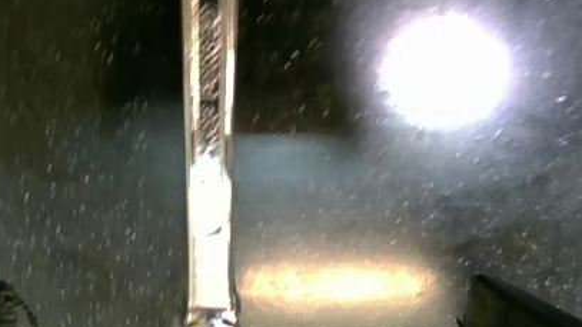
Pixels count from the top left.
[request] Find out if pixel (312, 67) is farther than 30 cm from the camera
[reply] No
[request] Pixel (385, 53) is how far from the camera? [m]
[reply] Approximately 0.120 m.
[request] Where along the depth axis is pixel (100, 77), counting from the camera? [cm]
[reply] Close to 11.6 cm.
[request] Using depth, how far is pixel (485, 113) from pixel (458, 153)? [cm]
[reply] 1.3 cm or so.
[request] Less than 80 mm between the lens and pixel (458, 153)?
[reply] No
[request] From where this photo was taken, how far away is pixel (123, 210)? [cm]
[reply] Its depth is about 13.5 cm.
